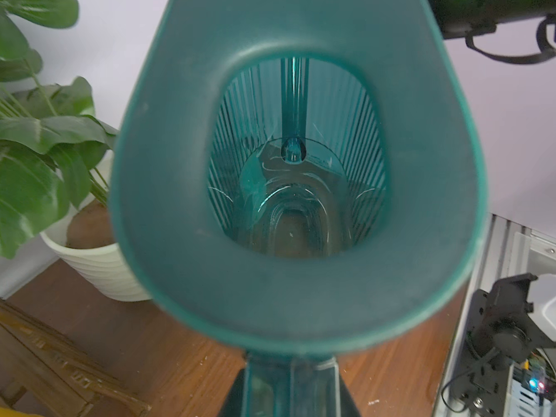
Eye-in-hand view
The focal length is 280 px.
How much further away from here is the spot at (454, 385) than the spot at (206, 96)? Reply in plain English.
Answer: Depth difference is 34.5 cm.
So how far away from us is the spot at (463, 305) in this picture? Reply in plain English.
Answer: I'd estimate 51.8 cm.
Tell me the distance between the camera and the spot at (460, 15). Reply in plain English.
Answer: That's 23.7 cm.
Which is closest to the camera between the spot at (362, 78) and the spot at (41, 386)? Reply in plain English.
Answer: The spot at (362, 78) is closer.
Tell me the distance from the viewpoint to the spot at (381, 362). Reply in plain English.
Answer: Roughly 46.1 cm.
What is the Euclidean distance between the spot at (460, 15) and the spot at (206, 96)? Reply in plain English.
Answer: Somewhere around 27.1 cm.
